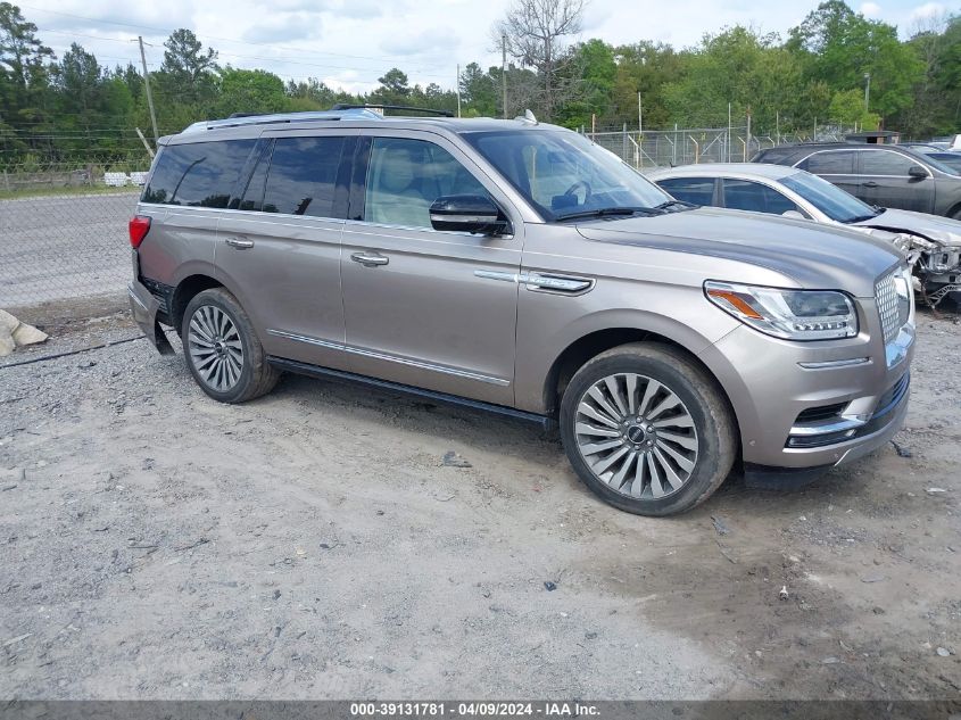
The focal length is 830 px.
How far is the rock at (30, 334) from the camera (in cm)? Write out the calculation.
Opposite edges: (12, 334), (47, 335)
Real size ≈ 34.0 cm
Apparent size = √((47 − 12)² + (335 − 334)²) = 35 px
Distance = focal length × real size / apparent size = 830 × 34.0 / 35 = 806.3 cm
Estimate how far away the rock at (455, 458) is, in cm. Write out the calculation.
Opposite edges: (441, 461), (472, 465)
Real size ≈ 19.2 cm
Apparent size = √((472 − 441)² + (465 − 461)²) = 31 px
Distance = focal length × real size / apparent size = 830 × 19.2 / 31 = 514.1 cm
